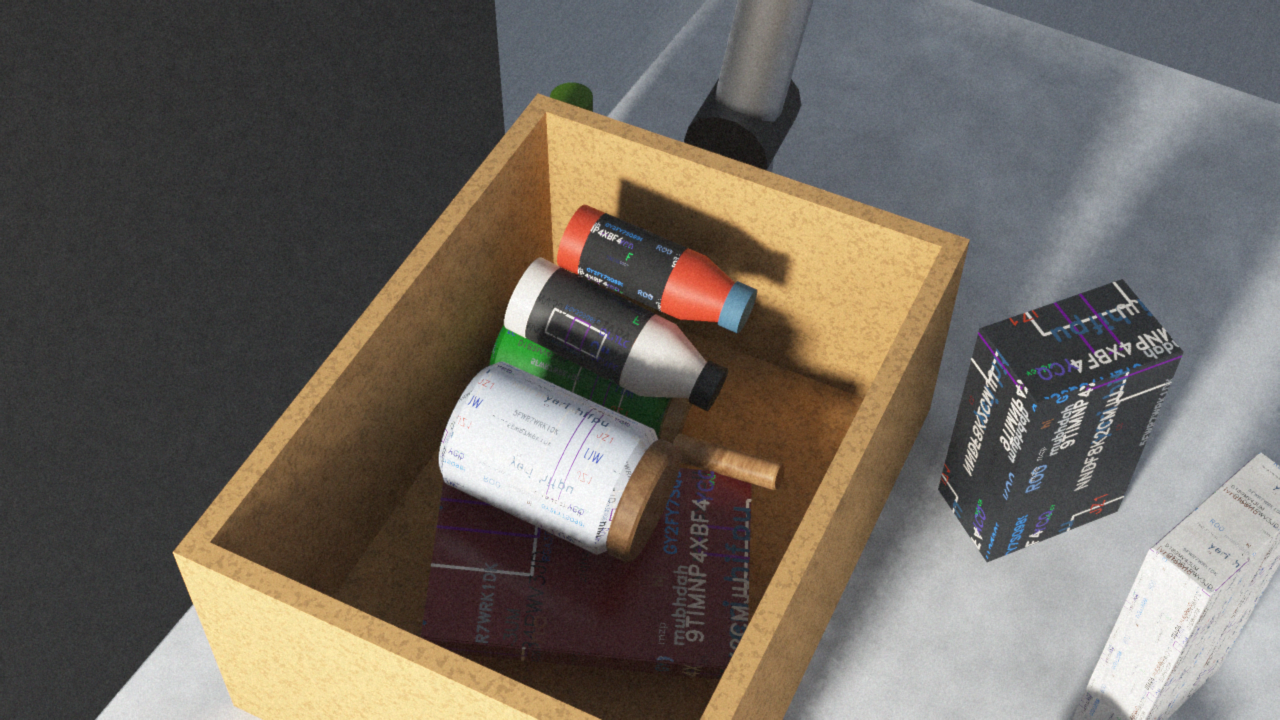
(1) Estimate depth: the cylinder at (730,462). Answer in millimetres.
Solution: about 1002 mm
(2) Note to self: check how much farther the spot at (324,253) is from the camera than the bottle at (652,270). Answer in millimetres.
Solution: about 616 mm
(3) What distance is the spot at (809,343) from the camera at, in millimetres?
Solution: about 1112 mm
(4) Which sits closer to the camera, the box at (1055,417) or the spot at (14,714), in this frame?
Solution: the box at (1055,417)
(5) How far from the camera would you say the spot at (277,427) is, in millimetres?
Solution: about 899 mm
